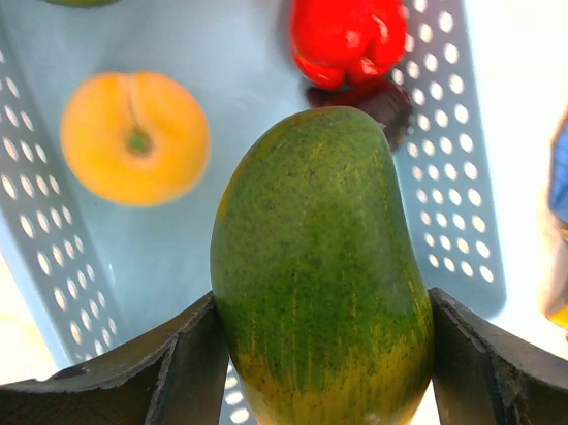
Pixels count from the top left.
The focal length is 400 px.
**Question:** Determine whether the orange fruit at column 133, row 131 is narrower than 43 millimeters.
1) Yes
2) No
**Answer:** 2

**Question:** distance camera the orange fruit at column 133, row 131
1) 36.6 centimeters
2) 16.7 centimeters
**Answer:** 2

